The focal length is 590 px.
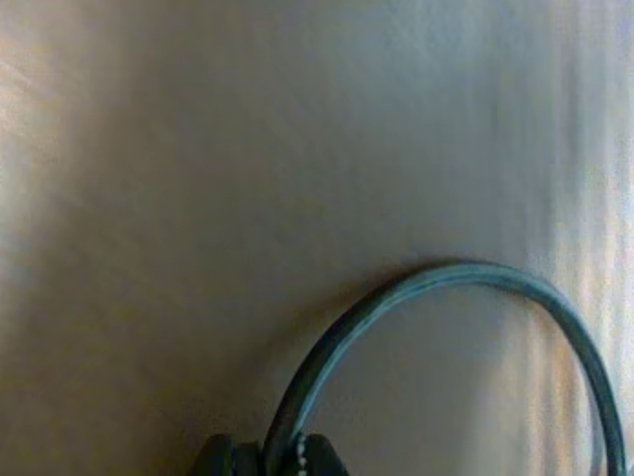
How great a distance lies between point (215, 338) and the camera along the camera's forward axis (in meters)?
0.096

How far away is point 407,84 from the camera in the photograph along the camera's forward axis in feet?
0.359

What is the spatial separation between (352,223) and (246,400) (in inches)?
1.43

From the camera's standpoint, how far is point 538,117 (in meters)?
0.131

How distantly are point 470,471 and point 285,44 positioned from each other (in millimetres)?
105

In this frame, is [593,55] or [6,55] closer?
[6,55]

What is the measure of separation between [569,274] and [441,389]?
0.046 m

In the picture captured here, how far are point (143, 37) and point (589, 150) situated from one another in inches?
4.25

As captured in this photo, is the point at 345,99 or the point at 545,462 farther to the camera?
the point at 545,462

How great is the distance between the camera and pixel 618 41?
0.470ft

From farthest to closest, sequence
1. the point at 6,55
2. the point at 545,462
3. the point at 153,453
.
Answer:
the point at 545,462 > the point at 153,453 > the point at 6,55

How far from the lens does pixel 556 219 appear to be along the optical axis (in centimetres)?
14.2

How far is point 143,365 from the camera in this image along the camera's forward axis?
9.0 centimetres

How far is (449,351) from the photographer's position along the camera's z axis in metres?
0.128

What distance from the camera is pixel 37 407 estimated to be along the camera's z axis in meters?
0.081

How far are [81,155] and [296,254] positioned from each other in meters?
0.039

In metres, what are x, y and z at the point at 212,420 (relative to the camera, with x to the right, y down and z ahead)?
(-0.018, 0.031, 0.098)

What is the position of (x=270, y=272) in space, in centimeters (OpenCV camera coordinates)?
(-0.8, 0.6, 10.0)

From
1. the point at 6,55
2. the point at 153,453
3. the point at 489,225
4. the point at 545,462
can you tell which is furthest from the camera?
the point at 545,462

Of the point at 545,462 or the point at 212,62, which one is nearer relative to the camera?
the point at 212,62

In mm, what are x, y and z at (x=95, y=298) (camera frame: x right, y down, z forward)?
(-32, 9, 84)

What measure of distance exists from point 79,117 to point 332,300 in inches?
2.11

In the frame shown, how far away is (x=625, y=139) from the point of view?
15.2 centimetres
